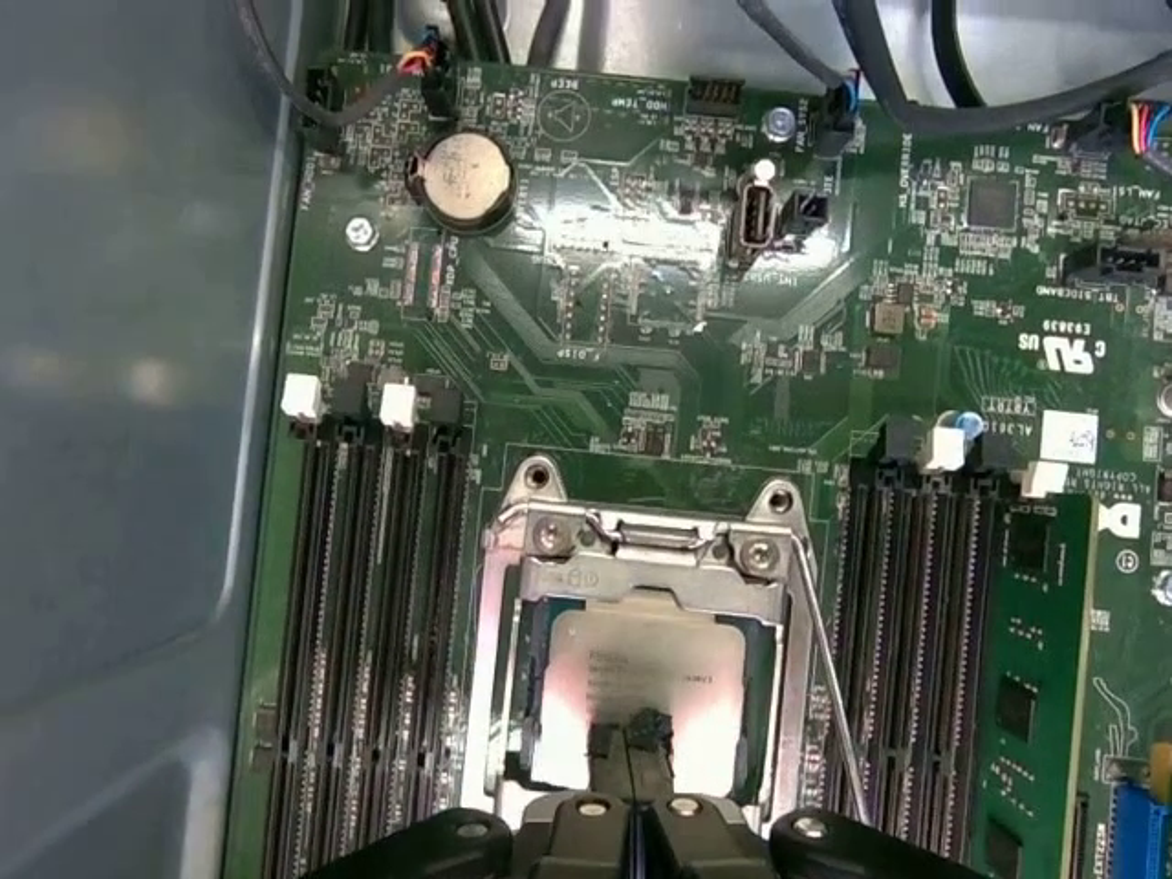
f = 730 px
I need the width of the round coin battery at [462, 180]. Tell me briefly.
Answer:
0.9 inches wide.
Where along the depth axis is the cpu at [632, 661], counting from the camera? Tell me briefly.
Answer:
Approximately 6.3 inches.
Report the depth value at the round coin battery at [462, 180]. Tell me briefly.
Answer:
Its depth is about 6.5 inches.
